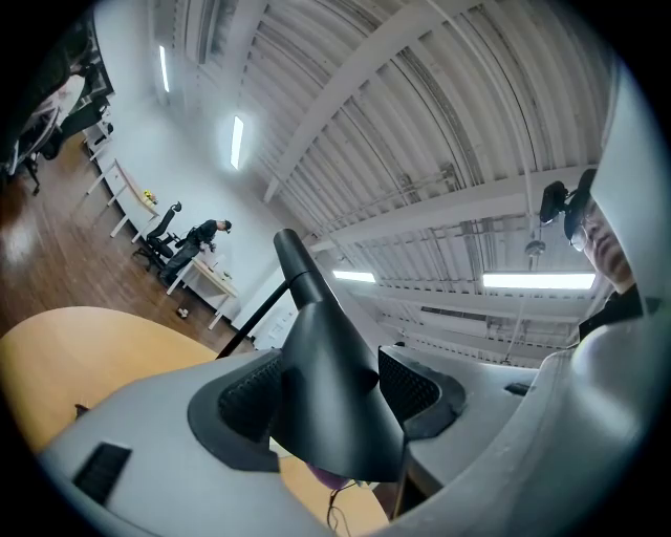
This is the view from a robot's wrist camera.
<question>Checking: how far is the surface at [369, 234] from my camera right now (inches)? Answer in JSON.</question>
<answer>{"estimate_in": 89.1}</answer>
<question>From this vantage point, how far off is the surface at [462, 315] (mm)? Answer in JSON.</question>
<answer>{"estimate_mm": 2439}</answer>
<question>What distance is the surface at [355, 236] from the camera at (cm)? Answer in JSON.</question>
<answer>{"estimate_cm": 247.2}</answer>
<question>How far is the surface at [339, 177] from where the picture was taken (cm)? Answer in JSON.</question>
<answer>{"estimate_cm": 217.4}</answer>
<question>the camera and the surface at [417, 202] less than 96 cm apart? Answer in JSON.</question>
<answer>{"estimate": false}</answer>
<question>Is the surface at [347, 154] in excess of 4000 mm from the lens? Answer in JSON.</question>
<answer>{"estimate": false}</answer>
